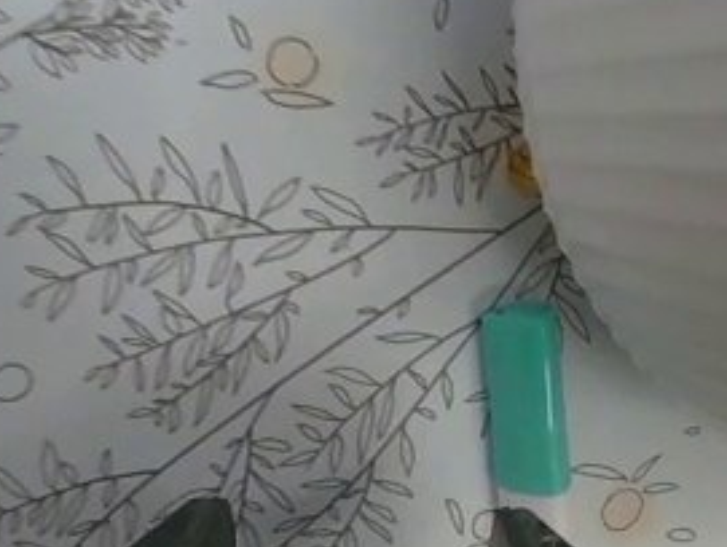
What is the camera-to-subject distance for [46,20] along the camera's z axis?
148mm

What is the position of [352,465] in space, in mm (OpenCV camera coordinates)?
(-2, 31, 170)

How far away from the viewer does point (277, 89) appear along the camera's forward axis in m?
0.159

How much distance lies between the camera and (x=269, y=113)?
0.521 ft

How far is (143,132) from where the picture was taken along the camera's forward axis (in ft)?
0.504

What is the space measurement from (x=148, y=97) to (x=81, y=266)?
26mm

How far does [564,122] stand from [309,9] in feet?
0.147

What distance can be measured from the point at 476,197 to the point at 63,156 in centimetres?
6.3

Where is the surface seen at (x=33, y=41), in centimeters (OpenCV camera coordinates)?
(-4.5, -3.1, 14.8)

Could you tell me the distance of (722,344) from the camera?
122mm

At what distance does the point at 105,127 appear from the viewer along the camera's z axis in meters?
0.152

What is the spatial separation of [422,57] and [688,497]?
0.093 metres

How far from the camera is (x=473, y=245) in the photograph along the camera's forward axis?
171mm

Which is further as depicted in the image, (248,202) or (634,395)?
(634,395)

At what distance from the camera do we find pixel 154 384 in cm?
15.8

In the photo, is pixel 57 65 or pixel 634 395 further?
pixel 634 395

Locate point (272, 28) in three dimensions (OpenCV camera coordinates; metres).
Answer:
(-0.013, -0.035, 0.157)

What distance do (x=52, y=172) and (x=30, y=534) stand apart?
5.4cm

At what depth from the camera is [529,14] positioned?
140 mm
